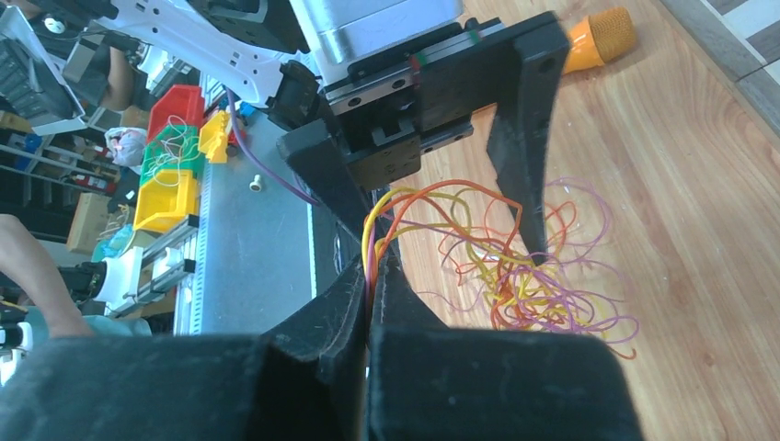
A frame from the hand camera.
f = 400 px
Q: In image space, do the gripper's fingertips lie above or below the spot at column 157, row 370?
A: above
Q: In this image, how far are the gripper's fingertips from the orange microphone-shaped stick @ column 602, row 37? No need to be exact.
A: about 35 centimetres
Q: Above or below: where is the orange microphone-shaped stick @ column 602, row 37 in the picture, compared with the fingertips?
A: above
